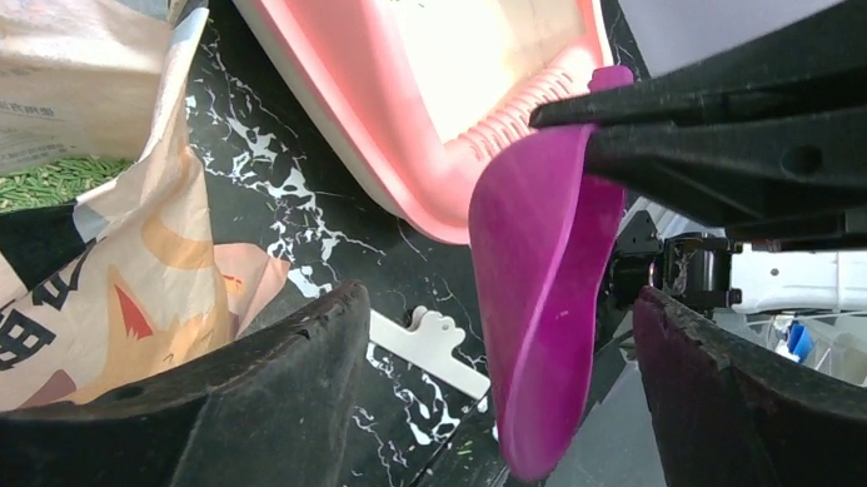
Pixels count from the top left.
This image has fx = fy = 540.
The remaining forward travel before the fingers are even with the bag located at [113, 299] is 2 cm.
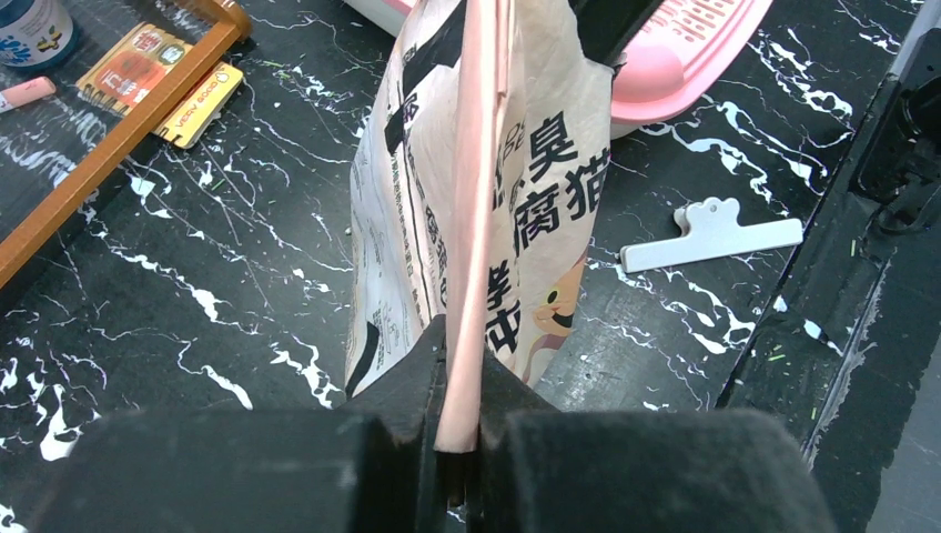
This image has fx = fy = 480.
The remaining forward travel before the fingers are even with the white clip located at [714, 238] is 17 cm.
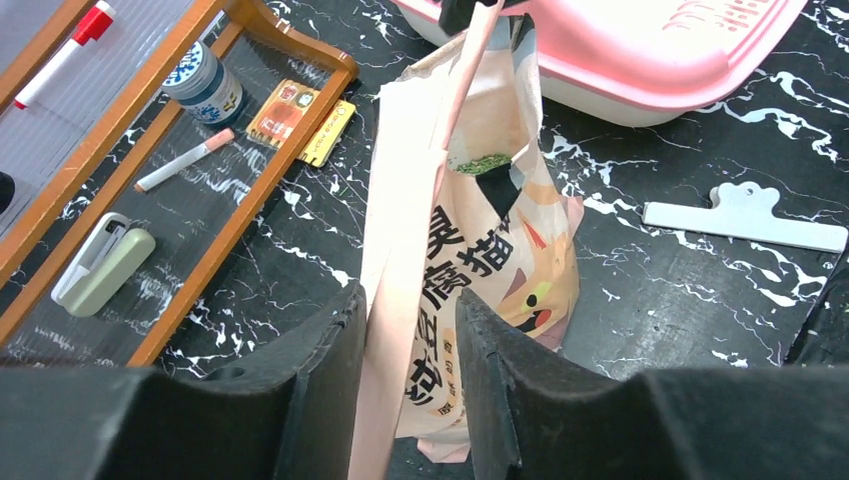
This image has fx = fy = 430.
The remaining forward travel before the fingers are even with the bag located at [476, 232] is 6 cm.
